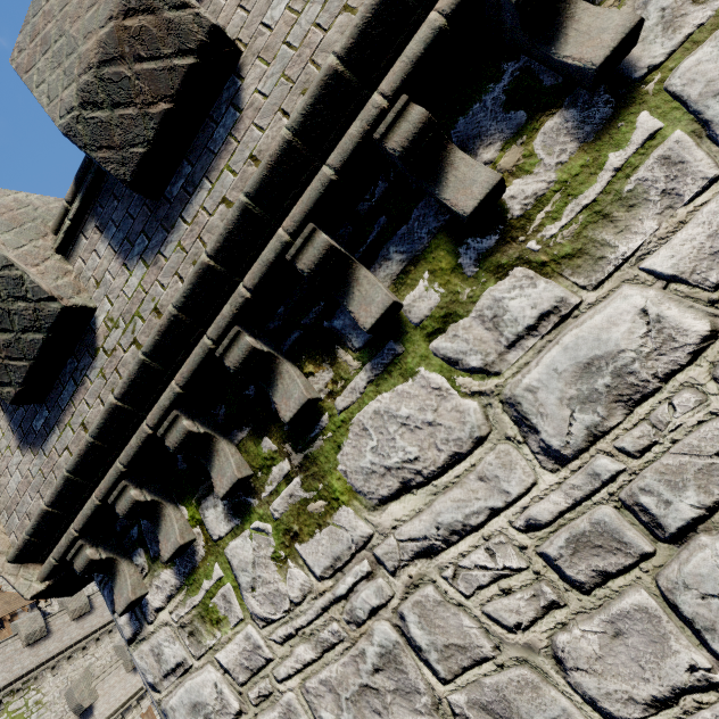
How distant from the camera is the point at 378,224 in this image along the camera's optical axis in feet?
9.11

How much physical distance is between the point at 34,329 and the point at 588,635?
4917 mm

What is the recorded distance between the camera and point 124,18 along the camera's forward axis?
2.59 meters

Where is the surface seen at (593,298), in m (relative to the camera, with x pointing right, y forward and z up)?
(1.40, 2.18, 0.36)

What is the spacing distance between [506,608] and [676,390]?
169 centimetres

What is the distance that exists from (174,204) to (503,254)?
2.65 metres

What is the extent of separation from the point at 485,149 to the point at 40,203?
4.81 meters

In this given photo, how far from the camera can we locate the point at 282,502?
10.3 feet

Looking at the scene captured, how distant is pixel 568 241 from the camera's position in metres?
2.24

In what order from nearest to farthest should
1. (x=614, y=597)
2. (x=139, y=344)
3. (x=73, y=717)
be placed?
(x=614, y=597), (x=139, y=344), (x=73, y=717)

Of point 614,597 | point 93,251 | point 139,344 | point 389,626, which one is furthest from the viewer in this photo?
point 93,251

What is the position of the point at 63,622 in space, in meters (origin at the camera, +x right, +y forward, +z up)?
(-23.47, 28.92, -20.87)

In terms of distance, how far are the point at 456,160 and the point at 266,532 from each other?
3294 millimetres

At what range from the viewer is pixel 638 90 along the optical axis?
209cm

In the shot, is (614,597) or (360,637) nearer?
(614,597)

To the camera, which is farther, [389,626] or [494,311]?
[389,626]

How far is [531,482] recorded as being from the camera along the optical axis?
7.59 feet

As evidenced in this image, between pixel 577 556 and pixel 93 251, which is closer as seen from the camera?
pixel 577 556

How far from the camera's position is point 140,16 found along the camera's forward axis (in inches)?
101

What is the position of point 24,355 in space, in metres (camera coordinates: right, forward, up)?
(-3.17, 3.45, 0.04)

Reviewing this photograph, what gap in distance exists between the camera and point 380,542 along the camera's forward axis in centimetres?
275

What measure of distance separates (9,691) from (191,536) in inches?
1466

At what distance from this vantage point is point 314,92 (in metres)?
2.41
